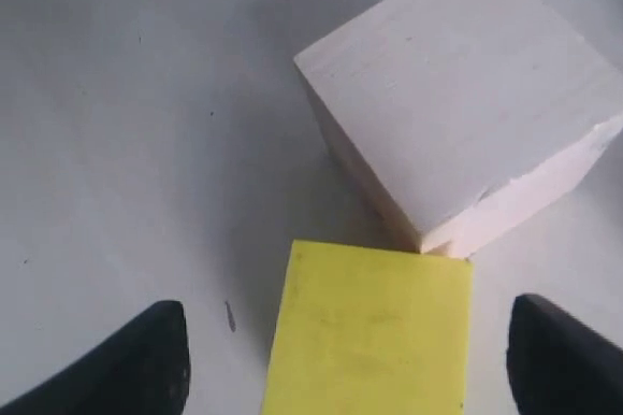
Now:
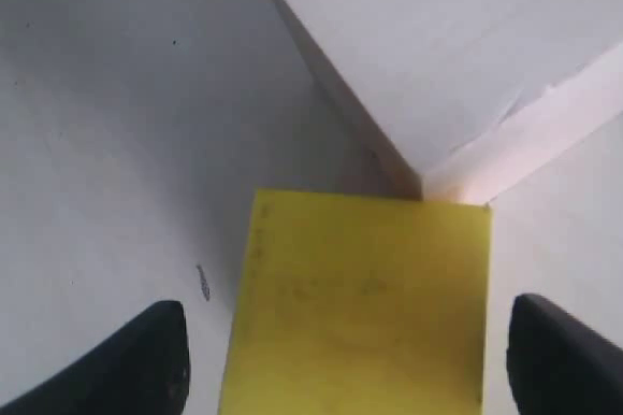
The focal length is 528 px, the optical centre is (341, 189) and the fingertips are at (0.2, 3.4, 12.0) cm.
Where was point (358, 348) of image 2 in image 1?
[371, 365]
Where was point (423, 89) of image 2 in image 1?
[425, 174]
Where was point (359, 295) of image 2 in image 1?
[373, 324]
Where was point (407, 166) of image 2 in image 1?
[412, 228]
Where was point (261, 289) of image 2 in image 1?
[297, 317]
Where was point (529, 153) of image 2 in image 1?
[500, 221]
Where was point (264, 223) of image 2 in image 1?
[299, 266]
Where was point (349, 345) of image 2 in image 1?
[364, 363]
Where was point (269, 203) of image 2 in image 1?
[303, 251]
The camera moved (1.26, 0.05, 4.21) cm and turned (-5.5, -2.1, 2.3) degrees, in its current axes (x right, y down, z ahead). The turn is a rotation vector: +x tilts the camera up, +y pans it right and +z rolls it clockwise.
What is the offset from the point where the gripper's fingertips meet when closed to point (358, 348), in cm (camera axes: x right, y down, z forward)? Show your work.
In image 1: (371, 365)
Lens distortion: small
Without the rotation = (371, 365) rotated by (5.5, 2.1, -2.3) degrees = (395, 309)
Shift in y = 309 - 348 = -39 px
Pixels from centre = 309 - 189 = 120 px
Depth = (focal length × move down - pixels from centre × move ahead) / shift = (528 × 0.05 - 120 × 4.21) / (-39) = (26.4 - 505.2) / (-39) = -478.8 / (-39) = 12.3 cm
Right of the camera = (x - centre x) × depth / focal length = (358 - 341) × 12.3 / 528 = 0.4 cm
Down from the camera = (y - centre y) × depth / focal length = (348 - 189) × 12.3 / 528 = 3.7 cm
Offset = (right, down, depth) - fingertips = (0.4, 3.7, 12.3) - (0.2, 3.4, 12.0) = (0.2, 0.3, 0.3) cm
Is that point where the fingertips would close? yes
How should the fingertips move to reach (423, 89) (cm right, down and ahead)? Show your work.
In image 1: (425, 174)
Lens distortion: small
Without the rotation = (425, 174) rotated by (5.5, 2.1, -2.3) degrees = (444, 119)
Shift in y = 119 - 89 = 30 px
Pixels from centre = 119 - 189 = -70 px
Depth = (focal length × move down - pixels from centre × move ahead) / shift = (528 × 0.05 - (-70) × 4.21) / 30 = (26.4 - (-294.7)) / 30 = 321.1 / 30 = 10.7 cm
Right of the camera = (x - centre x) × depth / focal length = (423 - 341) × 10.7 / 528 = 1.7 cm
Down from the camera = (y - centre y) × depth / focal length = (89 - 189) × 10.7 / 528 = -2.0 cm
Offset = (right, down, depth) - fingertips = (1.7, -2.0, 10.7) - (0.2, 3.4, 12.0) = (1.5, -5.4, -1.3) cm
Is that point where the fingertips would close? no
